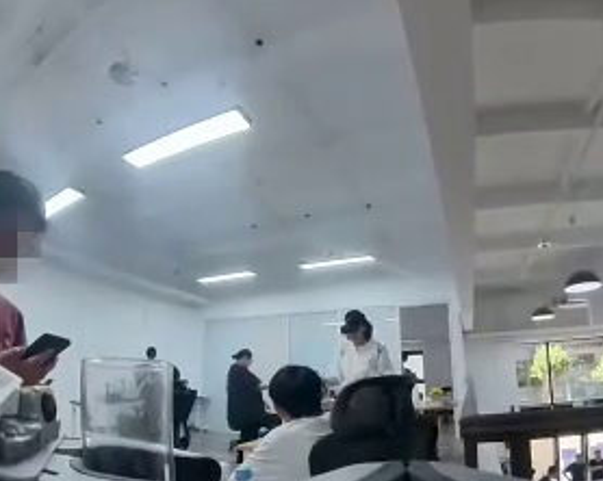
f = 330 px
- Is it pixel column 118, row 144 or pixel column 369, row 217 that's farther from the camera? Use a full sentence.
- In this photo, of pixel column 118, row 144 and pixel column 369, row 217, the more distant one is pixel column 369, row 217.
- distance from pixel column 369, row 217 to pixel column 118, row 144? Use a full sentence.
- The distance separating pixel column 369, row 217 and pixel column 118, row 144 is roughly 3.32 m.
- the depth at pixel column 200, row 334? Use a full sentence.
- From where the picture was taken, pixel column 200, row 334 is about 6.36 m away.
- Depth order question: does pixel column 226, row 183 come after pixel column 417, row 46 going away from the camera? True or false?
- True
- Give me the range from the camera to pixel column 181, row 291. Use a full sentence.
- Pixel column 181, row 291 appears at a camera distance of 6.00 m.
